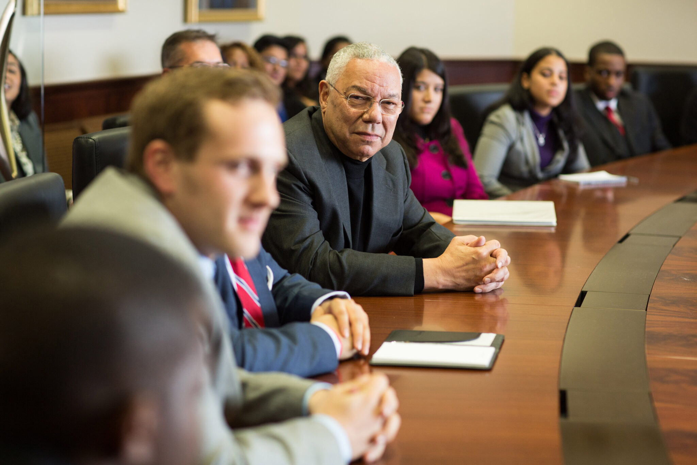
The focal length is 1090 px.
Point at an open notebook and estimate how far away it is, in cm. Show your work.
Location: (438, 349)
Opposite edges: (373, 355), (500, 348)
Span in the image = sqrt((500 - 373)**2 + (355 - 348)**2) = 127 px
Actual span ~ 20.8 cm
Distance = focal length * actual span / span in the image = 1090 * 20.8 / 127 = 178.5 cm
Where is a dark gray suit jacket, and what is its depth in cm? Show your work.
Location: (329, 218)
Opposite edges: (284, 126), (415, 278)
Span in the image = sqrt((415 - 284)**2 + (278 - 126)**2) = 201 px
Actual span ~ 40.9 cm
Distance = focal length * actual span / span in the image = 1090 * 40.9 / 201 = 221.8 cm
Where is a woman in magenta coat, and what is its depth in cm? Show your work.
Location: (433, 137)
Opposite edges: (412, 47), (449, 220)
Span in the image = sqrt((449 - 412)**2 + (220 - 47)**2) = 177 px
Actual span ~ 51.3 cm
Distance = focal length * actual span / span in the image = 1090 * 51.3 / 177 = 315.9 cm
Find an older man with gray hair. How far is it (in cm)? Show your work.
Location: (365, 195)
Opposite edges: (319, 84), (413, 291)
Span in the image = sqrt((413 - 319)**2 + (291 - 84)**2) = 227 px
Actual span ~ 46.9 cm
Distance = focal length * actual span / span in the image = 1090 * 46.9 / 227 = 225.2 cm
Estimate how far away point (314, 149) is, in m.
2.234
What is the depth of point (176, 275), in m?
1.245
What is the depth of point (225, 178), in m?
1.423
